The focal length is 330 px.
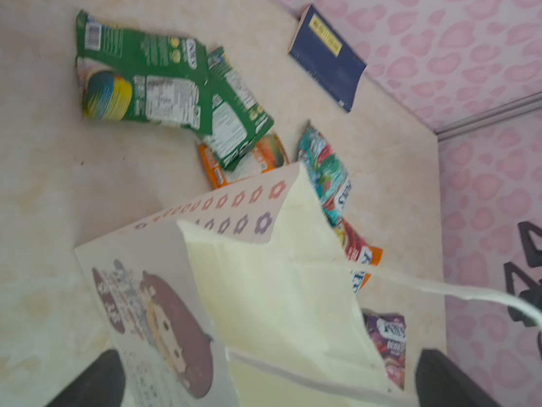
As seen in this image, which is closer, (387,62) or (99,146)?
(99,146)

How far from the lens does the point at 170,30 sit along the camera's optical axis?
473 mm

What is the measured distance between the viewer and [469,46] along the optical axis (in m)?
0.70

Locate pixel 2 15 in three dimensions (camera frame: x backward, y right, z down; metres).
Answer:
(-0.348, -0.298, -0.196)

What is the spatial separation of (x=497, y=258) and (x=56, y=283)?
0.92m

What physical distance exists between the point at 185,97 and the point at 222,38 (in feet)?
0.55

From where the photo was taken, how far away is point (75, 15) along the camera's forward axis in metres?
0.40

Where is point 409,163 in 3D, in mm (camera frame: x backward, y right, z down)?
(-840, 355, -98)

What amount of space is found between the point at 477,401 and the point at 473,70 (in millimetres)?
888

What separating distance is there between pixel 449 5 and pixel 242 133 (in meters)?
0.50

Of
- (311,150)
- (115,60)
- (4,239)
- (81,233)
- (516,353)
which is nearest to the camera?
(4,239)

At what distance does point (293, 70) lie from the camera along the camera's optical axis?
0.62 metres

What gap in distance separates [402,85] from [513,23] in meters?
0.25

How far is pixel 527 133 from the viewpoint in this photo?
0.83 metres

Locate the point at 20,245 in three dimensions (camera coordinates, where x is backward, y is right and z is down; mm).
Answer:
(-334, -255, 39)

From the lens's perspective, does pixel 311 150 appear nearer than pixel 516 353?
Yes

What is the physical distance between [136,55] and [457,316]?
90.6cm

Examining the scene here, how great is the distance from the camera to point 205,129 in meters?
0.45

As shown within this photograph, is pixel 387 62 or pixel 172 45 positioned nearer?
pixel 172 45

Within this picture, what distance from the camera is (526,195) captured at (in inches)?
31.67

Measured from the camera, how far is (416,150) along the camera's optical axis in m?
0.88

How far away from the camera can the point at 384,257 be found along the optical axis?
0.71 meters

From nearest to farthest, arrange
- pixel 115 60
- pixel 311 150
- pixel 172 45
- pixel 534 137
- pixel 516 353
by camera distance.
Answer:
pixel 115 60, pixel 172 45, pixel 311 150, pixel 516 353, pixel 534 137
